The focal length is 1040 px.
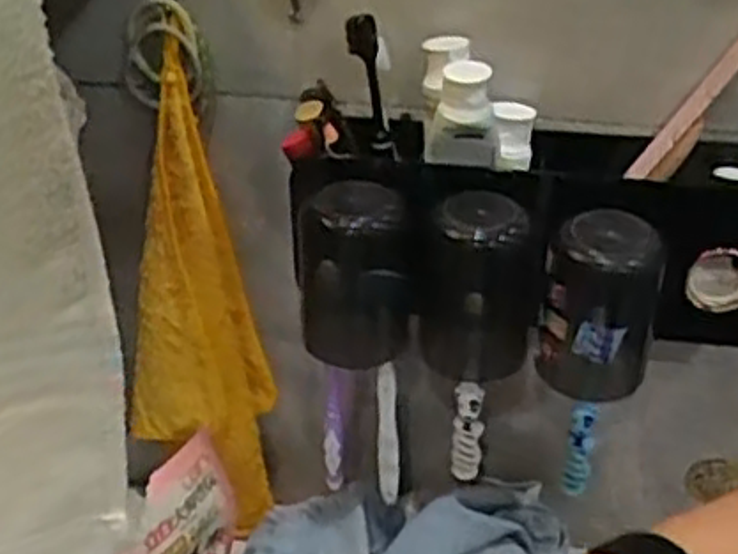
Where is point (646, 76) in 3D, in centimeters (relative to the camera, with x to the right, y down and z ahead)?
(18.3, -13.2, 68.5)

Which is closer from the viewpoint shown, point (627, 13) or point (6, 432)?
point (6, 432)

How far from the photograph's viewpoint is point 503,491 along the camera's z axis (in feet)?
2.388

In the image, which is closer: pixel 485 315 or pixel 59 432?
pixel 59 432

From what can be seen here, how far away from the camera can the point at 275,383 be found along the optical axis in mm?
803

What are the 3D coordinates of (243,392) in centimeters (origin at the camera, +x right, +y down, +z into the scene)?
(-9.5, 8.7, 77.9)

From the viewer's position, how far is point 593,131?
0.669 metres

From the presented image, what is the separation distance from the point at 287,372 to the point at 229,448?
0.073m

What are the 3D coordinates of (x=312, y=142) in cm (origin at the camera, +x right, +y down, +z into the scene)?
(-3.4, -8.1, 62.6)

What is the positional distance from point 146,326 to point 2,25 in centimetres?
51.0

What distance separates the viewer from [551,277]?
1.925ft

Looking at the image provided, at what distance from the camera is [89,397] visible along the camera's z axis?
371mm

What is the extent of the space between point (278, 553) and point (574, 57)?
40.5cm

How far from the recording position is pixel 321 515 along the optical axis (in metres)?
0.778

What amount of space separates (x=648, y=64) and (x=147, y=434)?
0.464 meters

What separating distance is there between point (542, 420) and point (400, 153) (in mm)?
257

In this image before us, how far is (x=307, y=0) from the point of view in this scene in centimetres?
63.7

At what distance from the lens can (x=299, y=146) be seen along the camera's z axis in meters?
0.632

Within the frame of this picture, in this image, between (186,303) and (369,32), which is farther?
(186,303)

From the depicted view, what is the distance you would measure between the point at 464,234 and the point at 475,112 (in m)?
0.072

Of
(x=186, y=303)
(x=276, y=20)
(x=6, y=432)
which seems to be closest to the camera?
(x=6, y=432)

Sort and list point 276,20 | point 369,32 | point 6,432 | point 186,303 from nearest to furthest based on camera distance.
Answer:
point 6,432 → point 369,32 → point 276,20 → point 186,303

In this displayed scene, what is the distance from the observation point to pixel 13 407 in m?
0.363
